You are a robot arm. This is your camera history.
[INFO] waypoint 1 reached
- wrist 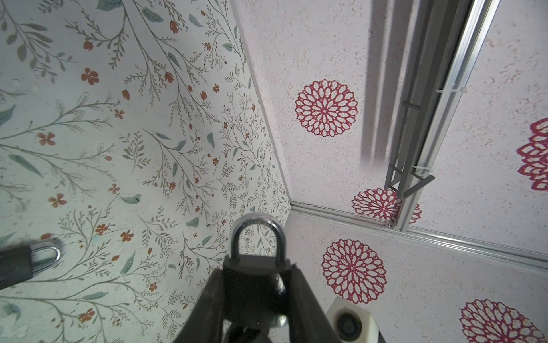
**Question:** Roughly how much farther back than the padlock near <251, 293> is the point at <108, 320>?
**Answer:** about 18.3cm

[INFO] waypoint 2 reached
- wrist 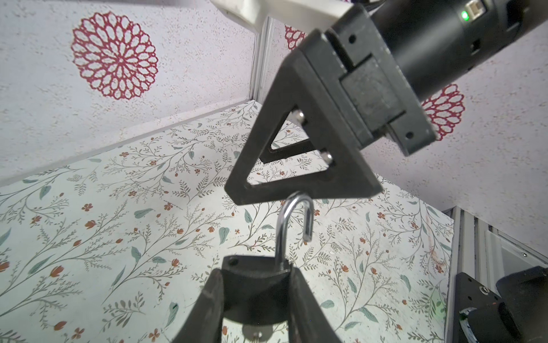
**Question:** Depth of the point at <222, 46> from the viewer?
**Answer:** about 61.3cm

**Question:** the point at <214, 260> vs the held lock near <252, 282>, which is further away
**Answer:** the point at <214, 260>

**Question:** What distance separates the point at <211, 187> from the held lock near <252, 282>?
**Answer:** about 36.9cm

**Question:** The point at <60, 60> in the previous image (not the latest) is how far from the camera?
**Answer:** about 20.2cm

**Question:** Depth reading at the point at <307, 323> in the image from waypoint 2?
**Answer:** about 6.2cm

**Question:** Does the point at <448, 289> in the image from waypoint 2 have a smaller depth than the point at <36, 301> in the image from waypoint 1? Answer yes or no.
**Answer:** no

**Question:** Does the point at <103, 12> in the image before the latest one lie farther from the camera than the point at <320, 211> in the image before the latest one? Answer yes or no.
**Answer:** no

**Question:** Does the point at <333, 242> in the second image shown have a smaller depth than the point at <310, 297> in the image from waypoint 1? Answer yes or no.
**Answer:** no

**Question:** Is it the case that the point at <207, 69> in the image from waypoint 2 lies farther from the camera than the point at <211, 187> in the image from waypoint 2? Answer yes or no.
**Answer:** yes

